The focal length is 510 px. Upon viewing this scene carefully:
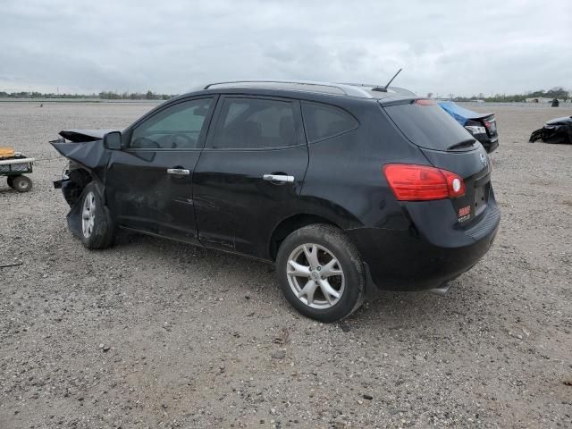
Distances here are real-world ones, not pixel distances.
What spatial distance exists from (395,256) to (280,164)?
1.10 metres

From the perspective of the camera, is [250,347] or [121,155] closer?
[250,347]

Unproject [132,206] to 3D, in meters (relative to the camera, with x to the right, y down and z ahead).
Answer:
(-1.50, -0.08, 4.98)

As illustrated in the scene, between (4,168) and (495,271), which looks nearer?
(495,271)

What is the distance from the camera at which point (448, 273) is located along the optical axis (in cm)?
351

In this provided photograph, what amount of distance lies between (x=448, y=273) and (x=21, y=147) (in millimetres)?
14400

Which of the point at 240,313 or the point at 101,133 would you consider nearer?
the point at 240,313

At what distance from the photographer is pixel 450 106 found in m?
12.3

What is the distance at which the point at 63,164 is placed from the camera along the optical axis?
37.7 ft

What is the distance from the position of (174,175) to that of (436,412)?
2.85 metres

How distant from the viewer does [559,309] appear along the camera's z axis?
416 centimetres

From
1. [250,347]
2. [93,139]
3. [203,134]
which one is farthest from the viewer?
[93,139]

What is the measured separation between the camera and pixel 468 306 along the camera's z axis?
4.24 meters

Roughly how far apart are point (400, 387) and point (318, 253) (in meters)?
1.13

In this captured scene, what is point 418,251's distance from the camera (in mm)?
3396

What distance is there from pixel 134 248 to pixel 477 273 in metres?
3.57

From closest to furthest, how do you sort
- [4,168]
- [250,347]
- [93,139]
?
1. [250,347]
2. [93,139]
3. [4,168]

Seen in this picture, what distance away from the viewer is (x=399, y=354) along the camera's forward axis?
138 inches

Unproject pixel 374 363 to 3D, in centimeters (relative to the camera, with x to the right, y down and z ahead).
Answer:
(59, 99, 340)

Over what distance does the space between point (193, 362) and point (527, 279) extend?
323 cm

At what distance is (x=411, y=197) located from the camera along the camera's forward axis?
3350mm

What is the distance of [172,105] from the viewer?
474 cm

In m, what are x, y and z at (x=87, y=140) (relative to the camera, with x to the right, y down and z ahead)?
(-2.33, -0.86, 5.95)
